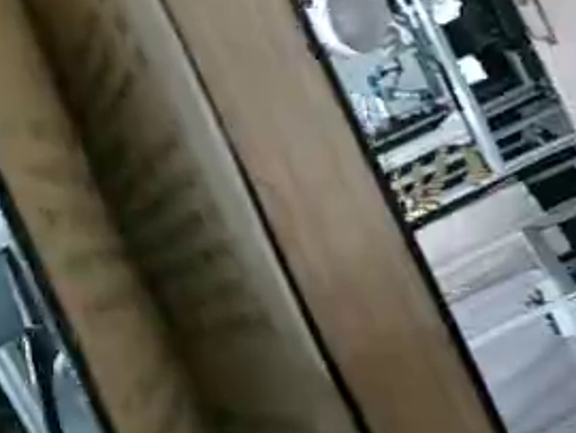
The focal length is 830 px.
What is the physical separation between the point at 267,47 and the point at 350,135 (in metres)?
0.02

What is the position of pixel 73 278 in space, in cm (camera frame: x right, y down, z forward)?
(-3.3, 0.9, 13.2)

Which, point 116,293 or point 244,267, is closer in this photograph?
point 244,267

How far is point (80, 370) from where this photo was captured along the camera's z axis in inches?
4.88

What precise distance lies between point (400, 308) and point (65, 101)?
8.3cm

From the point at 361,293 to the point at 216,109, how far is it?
0.03 metres

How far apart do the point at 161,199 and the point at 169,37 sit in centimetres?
3.3

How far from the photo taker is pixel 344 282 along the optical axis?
4.42 inches

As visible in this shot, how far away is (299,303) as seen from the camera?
0.365 ft

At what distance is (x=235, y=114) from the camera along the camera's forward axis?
0.370 ft

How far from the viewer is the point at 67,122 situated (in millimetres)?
160

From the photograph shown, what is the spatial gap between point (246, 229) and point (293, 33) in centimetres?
2.8

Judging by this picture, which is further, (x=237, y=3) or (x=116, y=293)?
(x=116, y=293)

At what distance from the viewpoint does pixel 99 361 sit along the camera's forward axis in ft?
0.42

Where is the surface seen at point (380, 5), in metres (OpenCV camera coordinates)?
(0.123, -0.280, 1.074)

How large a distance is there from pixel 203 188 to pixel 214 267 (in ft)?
0.04

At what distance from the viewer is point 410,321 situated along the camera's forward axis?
4.44 inches

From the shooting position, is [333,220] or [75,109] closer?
[333,220]

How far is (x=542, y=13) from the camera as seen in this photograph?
47.14 inches

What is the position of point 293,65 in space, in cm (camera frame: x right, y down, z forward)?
(0.1, -2.1, 11.4)

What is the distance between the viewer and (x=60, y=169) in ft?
0.48
